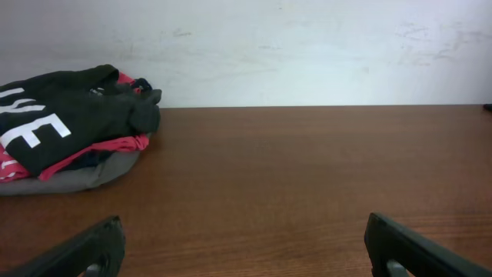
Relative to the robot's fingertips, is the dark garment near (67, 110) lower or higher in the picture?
higher
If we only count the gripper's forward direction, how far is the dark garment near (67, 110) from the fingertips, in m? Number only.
0.258
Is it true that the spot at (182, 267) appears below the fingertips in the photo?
yes
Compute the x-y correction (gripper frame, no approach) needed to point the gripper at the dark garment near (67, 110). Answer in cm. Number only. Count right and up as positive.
[-25.3, -4.4]
